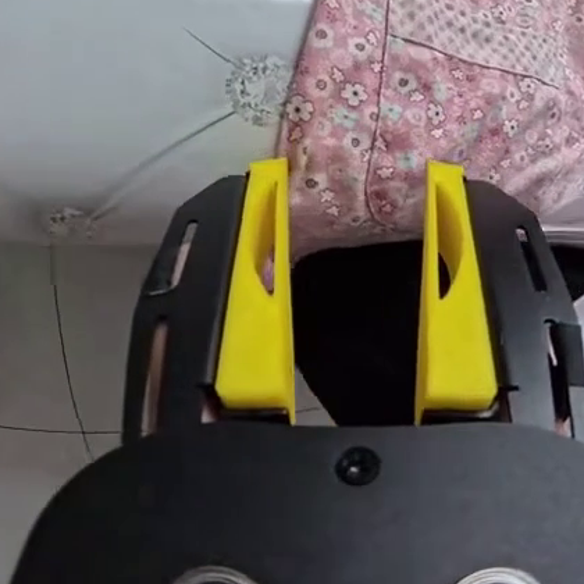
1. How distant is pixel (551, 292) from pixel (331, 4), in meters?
0.167 m.
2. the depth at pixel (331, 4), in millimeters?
155 mm.
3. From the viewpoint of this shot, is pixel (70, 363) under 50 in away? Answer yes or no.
Yes.
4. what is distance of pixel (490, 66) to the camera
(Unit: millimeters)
187 mm.
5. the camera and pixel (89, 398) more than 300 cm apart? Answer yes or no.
No.
